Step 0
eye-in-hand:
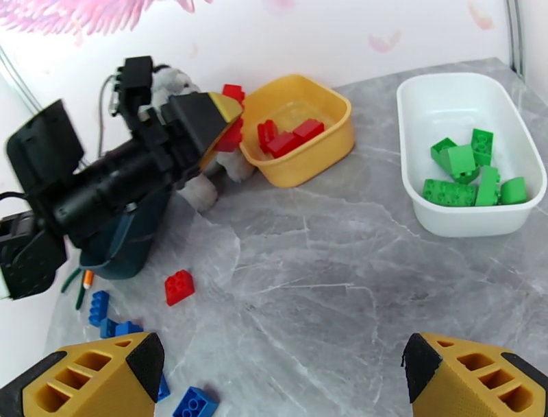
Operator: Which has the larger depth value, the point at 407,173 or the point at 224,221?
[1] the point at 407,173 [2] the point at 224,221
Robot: 2
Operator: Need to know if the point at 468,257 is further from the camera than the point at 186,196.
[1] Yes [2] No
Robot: 2
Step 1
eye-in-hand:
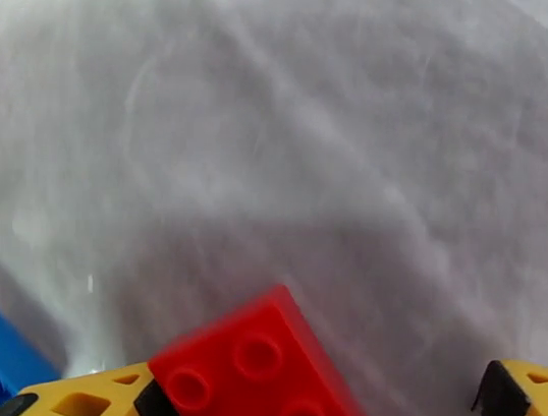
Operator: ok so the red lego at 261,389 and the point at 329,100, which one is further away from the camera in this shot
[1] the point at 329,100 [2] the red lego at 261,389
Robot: 1
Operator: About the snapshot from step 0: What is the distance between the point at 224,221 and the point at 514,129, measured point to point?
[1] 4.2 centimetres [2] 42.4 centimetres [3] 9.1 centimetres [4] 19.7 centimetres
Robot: 2
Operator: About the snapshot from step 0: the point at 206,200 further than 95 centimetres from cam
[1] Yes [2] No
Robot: 2
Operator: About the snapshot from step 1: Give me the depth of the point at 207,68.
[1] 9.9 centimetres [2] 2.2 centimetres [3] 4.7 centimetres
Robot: 1
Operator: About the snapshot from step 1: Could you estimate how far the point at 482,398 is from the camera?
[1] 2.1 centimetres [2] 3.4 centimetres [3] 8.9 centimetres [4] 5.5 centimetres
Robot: 3
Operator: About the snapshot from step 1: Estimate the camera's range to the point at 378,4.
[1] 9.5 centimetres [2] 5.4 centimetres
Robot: 1
